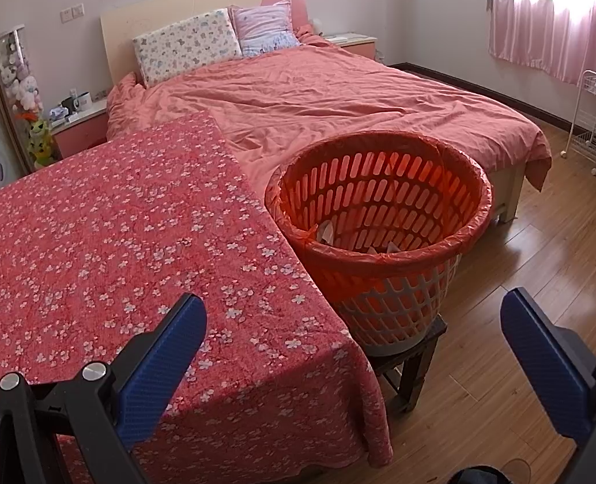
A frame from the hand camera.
Given the low dark stool located at (411, 369) and the red floral cloth located at (86, 245), the farther one from the lens is the low dark stool.
The Euclidean distance from the pink cover located at (334, 101) to the red floral cloth located at (86, 245) measures 44.9 in.
In camera coordinates, the spot at pixel (564, 167) has a depth of 58.8 in.
The spot at pixel (134, 142) is at a depth of 22.7 in.
The low dark stool located at (411, 369) and the orange bag located at (380, 216) are 13.6 in apart.
The depth gap between the orange bag located at (380, 216) and the farther pink cover located at (334, 101) is 28.2 in.
